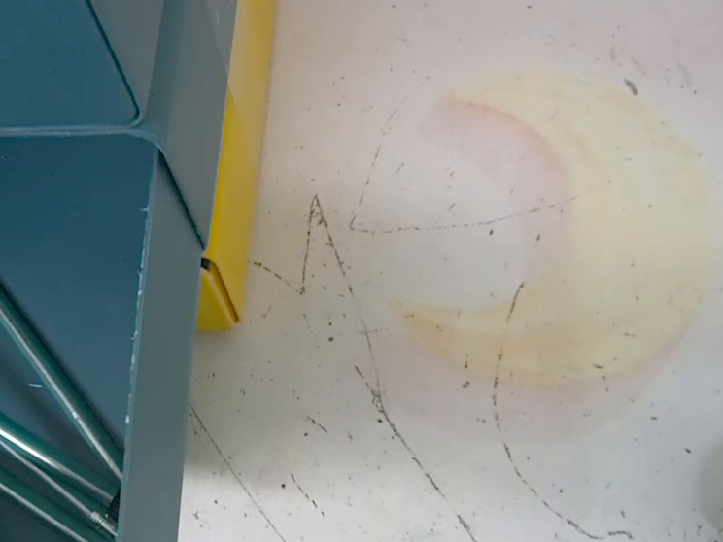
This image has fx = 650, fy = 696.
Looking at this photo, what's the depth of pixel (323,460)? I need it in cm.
28.9 centimetres
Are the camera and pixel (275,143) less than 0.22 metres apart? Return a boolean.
False
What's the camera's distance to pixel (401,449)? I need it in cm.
29.2 centimetres
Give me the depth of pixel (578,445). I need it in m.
0.293 metres
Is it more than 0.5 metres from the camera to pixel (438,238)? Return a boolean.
False
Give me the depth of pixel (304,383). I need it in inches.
11.9 inches
